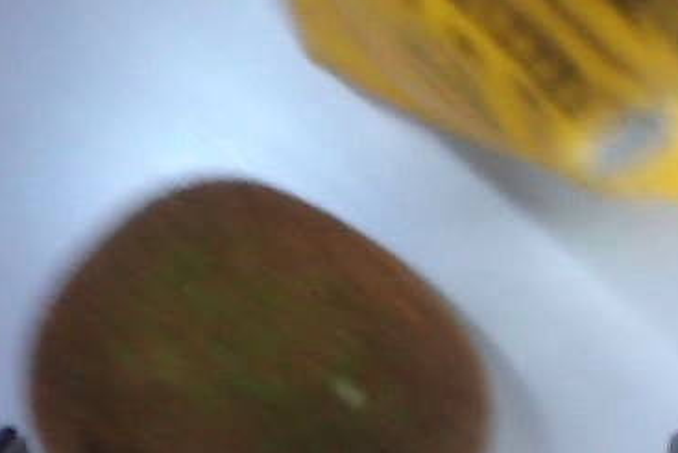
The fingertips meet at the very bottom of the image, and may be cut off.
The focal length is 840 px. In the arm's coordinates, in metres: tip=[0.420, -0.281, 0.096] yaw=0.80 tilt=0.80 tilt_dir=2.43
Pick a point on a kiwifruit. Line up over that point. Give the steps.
Kiwifruit: pixel (259, 372)
Spot straight below the gripper: (368, 427)
Gap right in the picture ≈ -0.015 m
Gap up in the picture ≈ 0.007 m
Picture right, in the arm's axes = (cos(yaw), sin(yaw)) = (cos(0.80), sin(0.80)) = (0.697, 0.717)
Picture up, in the arm's axes = (-sin(yaw), cos(yaw)) = (-0.717, 0.697)
Move = gap right × picture right + gap up × picture up = -0.015 × (0.697, 0.717) + 0.007 × (-0.717, 0.697) = (-0.015, -0.006) m
New position = tip + move = (0.420, -0.281) + (-0.015, -0.006) = (0.405, -0.287) m
Distance to move = √((-0.015)² + (-0.006)²) = 0.016 m
Already lined up (within 0.02 m)? 0.016 < 0.02, so yes
